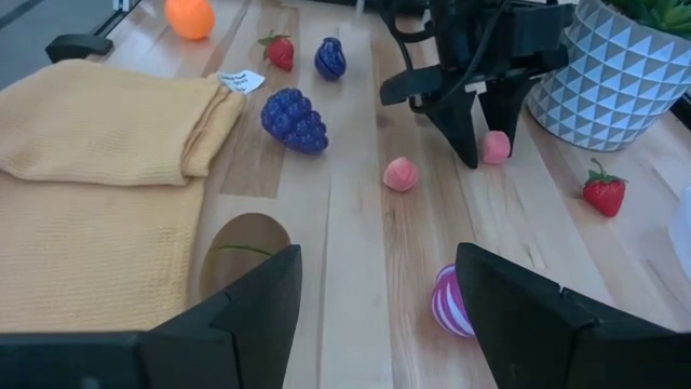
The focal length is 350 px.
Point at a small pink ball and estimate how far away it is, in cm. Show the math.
Position in the image: (402, 169)
Endpoints: (386, 167), (416, 182)
Size in pixels = sqrt((416 - 386)**2 + (182 - 167)**2) = 34 px
True size ~ 2.9 cm
Depth = focal length * true size / size in pixels = 350 * 2.9 / 34 = 29.9 cm
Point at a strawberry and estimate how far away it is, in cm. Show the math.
Position in the image: (606, 187)
Endpoints: (591, 204), (611, 176)
Size in pixels = sqrt((611 - 591)**2 + (204 - 176)**2) = 34 px
True size ~ 2.9 cm
Depth = focal length * true size / size in pixels = 350 * 2.9 / 34 = 29.9 cm
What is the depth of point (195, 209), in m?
0.259
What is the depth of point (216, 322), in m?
0.061
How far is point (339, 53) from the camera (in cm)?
40.1
